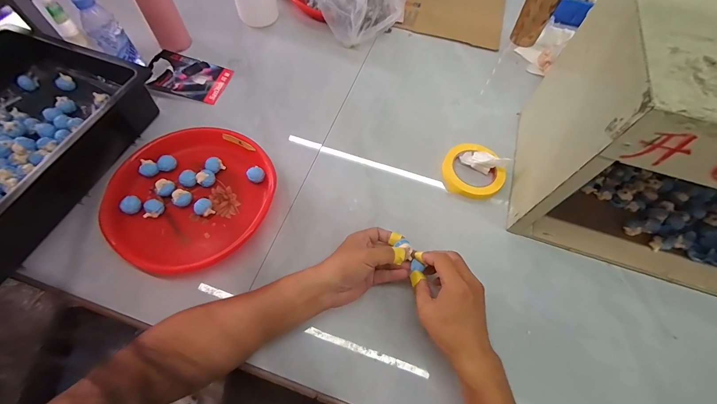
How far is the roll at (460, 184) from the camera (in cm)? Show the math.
Endpoints: (441, 172), (506, 172)
Actual span ≈ 11.9 cm
Span in pixels = 506 - 441 = 65 px
Focal length ≈ 310 px
Depth = focal length × actual span / span in pixels = 310 × 11.9 / 65 = 56.8 cm
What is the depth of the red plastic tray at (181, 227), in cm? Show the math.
Endpoints: (101, 201), (271, 201)
Actual span ≈ 27.8 cm
Span in pixels = 271 - 101 = 170 px
Depth = focal length × actual span / span in pixels = 310 × 27.8 / 170 = 50.7 cm
